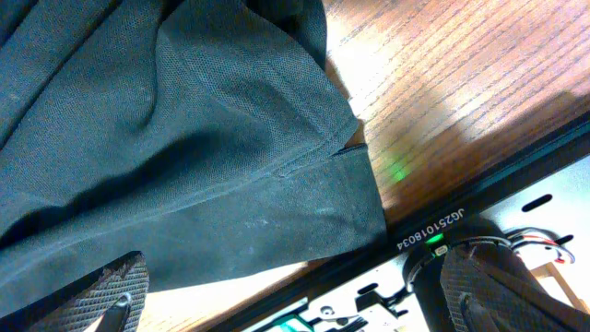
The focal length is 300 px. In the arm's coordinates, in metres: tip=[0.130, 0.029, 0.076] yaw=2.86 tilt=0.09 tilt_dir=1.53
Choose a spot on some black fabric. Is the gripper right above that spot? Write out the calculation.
Black fabric: pixel (179, 121)
Going straight down, the gripper lands at: (290, 169)
Error right in the picture ≈ -0.053 m
Error up in the picture ≈ 0.025 m
Picture right, in the arm's axes = (cos(yaw), sin(yaw)) = (cos(2.86), sin(2.86)) = (-0.961, 0.278)
Picture up, in the arm's axes = (-sin(yaw), cos(yaw)) = (-0.278, -0.961)
Move = error right × picture right + error up × picture up = -0.053 × (-0.961, 0.278) + 0.025 × (-0.278, -0.961) = (0.044, -0.039) m
Target = tip + move = (0.130, 0.029) + (0.044, -0.039) = (0.174, -0.010) m
Length of the move = √(0.044² + (-0.039)²) = 0.059 m
Lined up (within 0.02 m)? 0.059 ≥ 0.02, so no
